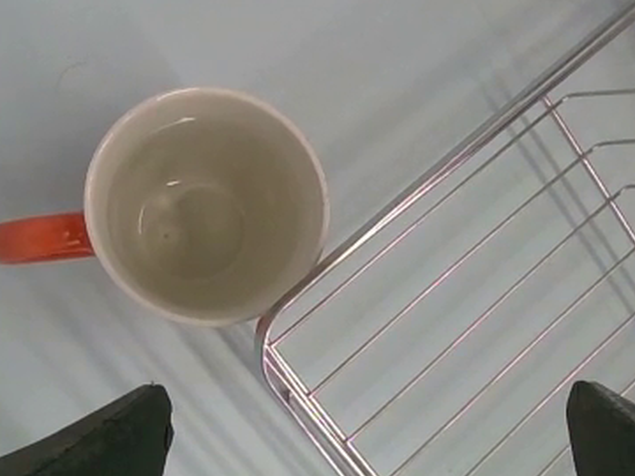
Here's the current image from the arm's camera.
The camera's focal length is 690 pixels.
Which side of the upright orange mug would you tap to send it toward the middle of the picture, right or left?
Left

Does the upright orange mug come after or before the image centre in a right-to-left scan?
After

